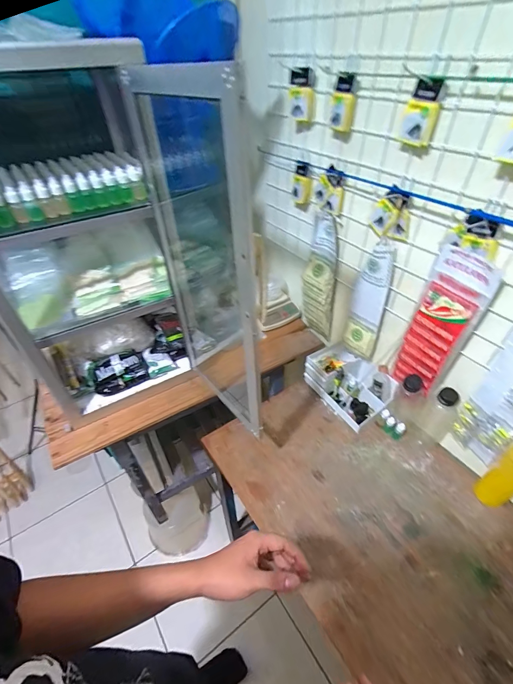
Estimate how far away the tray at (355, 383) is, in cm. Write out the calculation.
Edges: (313, 353), (380, 414)
Real span ~ 25.7 cm
Apparent span = sqrt((380 - 313)**2 + (414 - 353)**2) = 91 px
Focal length ~ 330 px
Distance from the camera = focal length * real span / apparent span = 330 * 25.7 / 91 = 93.2 cm
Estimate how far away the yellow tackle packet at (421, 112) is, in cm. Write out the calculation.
Edges: (431, 77), (413, 147)
Real span ~ 12.0 cm
Apparent span = sqrt((431 - 413)**2 + (147 - 77)**2) = 72 px
Distance from the camera = focal length * real span / apparent span = 330 * 12.0 / 72 = 55.0 cm
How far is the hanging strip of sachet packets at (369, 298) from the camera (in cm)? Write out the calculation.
Edges: (385, 238), (356, 355)
Real span ~ 30.1 cm
Apparent span = sqrt((385 - 356)**2 + (355 - 238)**2) = 121 px
Distance from the camera = focal length * real span / apparent span = 330 * 30.1 / 121 = 82.1 cm
